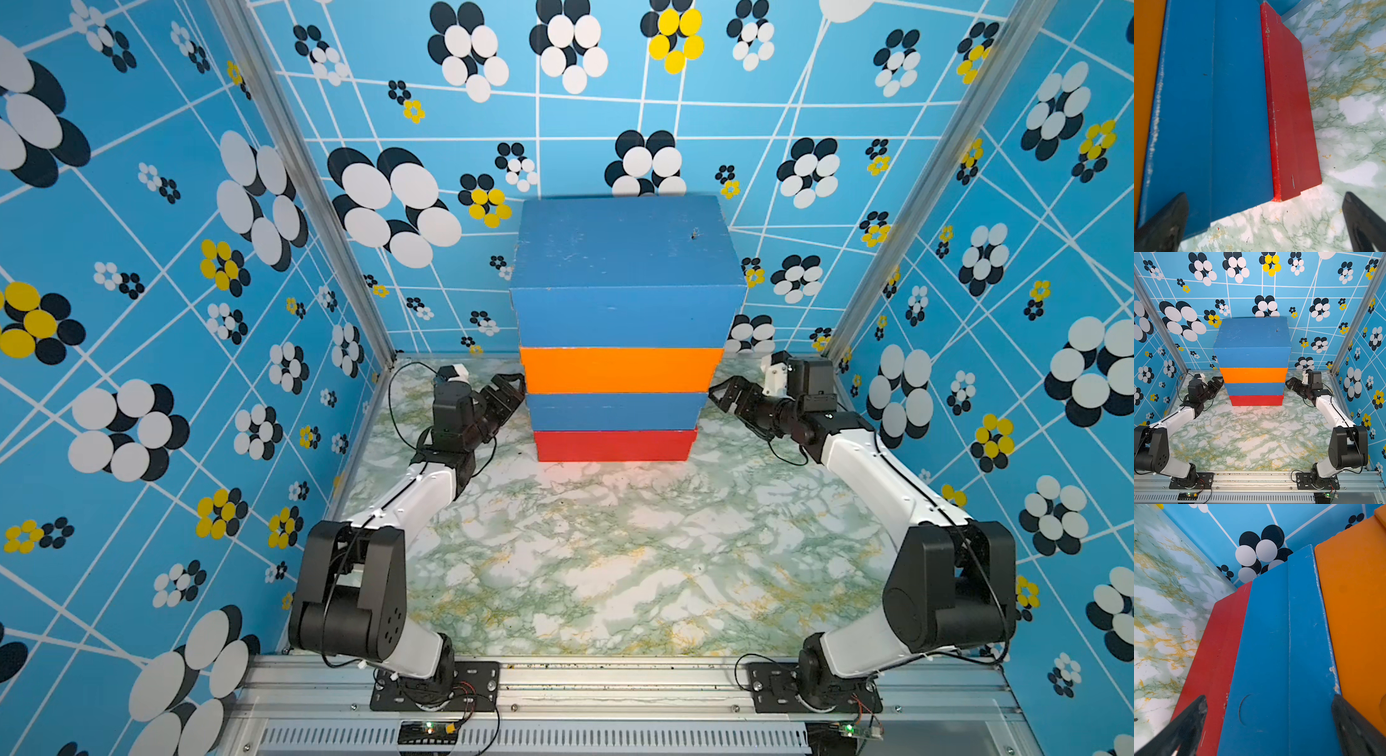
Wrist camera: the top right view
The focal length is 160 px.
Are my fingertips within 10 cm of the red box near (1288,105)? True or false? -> false
